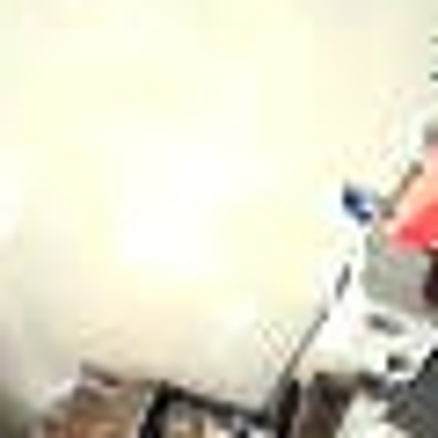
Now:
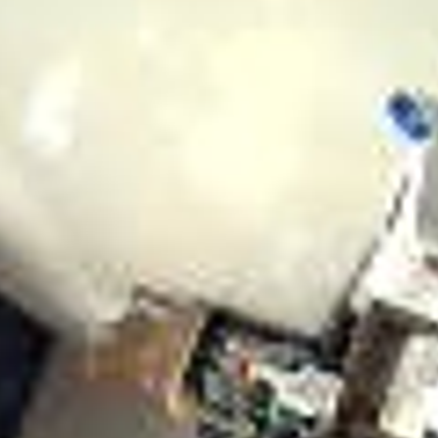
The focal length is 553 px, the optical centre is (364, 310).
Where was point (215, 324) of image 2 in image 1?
[163, 400]
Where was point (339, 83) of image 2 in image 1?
[292, 177]
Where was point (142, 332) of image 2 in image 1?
[88, 408]
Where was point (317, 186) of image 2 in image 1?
[268, 265]
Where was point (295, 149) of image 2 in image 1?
[250, 233]
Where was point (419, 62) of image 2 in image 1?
[359, 160]
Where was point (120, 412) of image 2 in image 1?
out of view
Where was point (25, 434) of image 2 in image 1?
out of view
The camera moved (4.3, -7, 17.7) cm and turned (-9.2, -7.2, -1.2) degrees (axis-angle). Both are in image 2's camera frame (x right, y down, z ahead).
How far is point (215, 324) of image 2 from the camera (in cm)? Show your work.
In image 1: (163, 400)
Lens distortion: too large to triangulate
Depth ≈ 266.5 cm
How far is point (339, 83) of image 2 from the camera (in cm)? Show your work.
In image 1: (292, 177)
Lens distortion: too large to triangulate
Depth ≈ 98.3 cm
